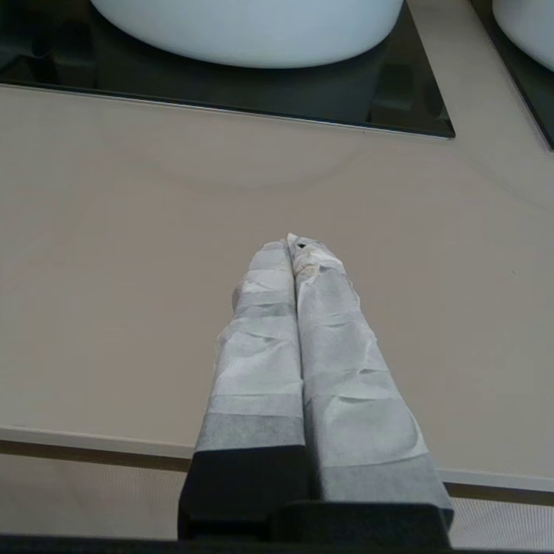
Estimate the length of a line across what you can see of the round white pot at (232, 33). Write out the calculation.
Actual span ≈ 24.2 cm
Edge pixels: (129, 33), (387, 33)
Span in the image = 387 − 129 = 258 px
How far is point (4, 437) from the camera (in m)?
0.24
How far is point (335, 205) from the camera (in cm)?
35.1
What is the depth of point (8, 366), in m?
0.26
